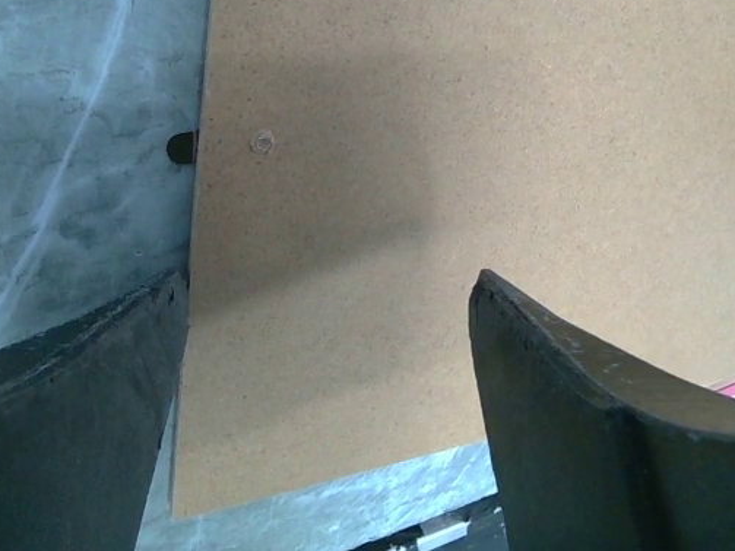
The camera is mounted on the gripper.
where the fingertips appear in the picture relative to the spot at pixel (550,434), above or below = Above
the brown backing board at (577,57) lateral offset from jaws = Right by 6.8 centimetres
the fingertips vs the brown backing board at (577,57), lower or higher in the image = Lower
